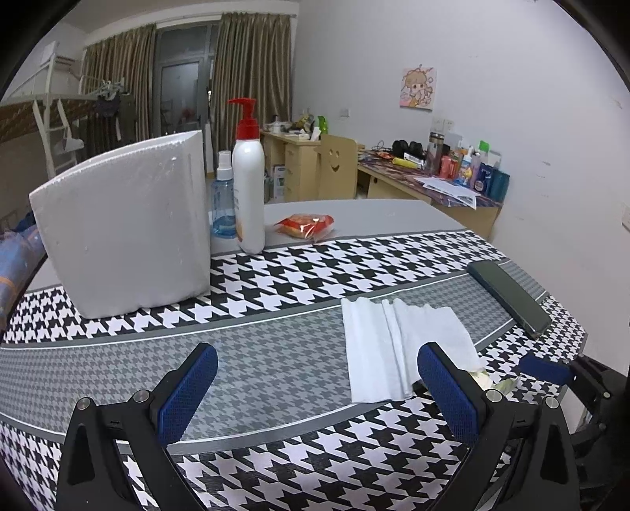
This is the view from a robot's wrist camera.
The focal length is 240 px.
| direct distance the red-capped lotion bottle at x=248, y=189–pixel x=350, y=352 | 20.7 centimetres |
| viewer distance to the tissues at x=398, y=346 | 20.1 centimetres |
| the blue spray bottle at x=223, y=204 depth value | 32.2 centimetres |
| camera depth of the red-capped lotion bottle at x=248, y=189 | 26.2 centimetres |
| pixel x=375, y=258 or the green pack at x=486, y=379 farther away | pixel x=375, y=258 |
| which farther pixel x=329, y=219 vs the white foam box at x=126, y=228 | pixel x=329, y=219 |
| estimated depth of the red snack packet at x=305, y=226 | 34.7 centimetres |
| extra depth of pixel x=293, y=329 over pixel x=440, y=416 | 6.7 centimetres |
